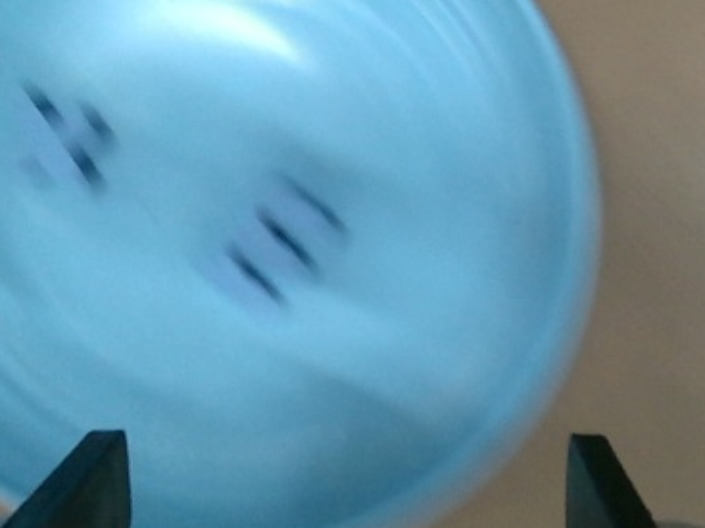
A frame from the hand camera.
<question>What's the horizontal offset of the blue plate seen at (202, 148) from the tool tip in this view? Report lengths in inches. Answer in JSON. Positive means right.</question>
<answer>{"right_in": -1.7}</answer>
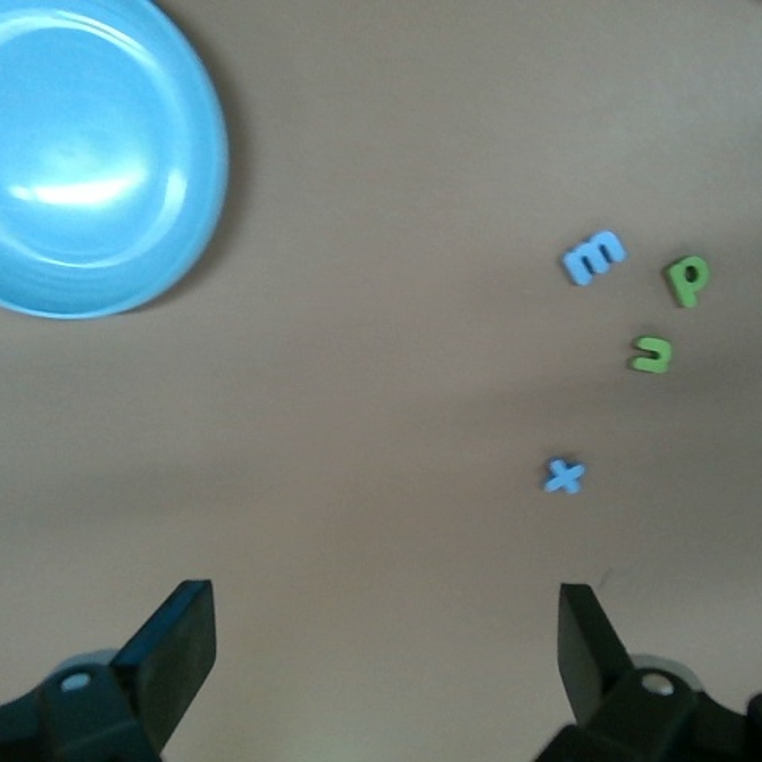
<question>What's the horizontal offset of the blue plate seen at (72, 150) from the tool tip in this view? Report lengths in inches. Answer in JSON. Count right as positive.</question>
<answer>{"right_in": -8.0}</answer>
